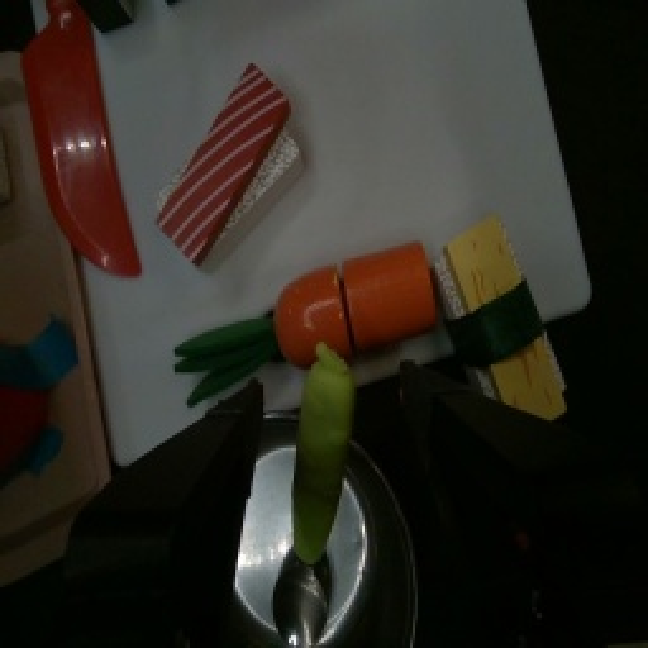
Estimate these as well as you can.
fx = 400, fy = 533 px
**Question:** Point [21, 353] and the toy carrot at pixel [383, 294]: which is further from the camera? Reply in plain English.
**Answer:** Probably point [21, 353].

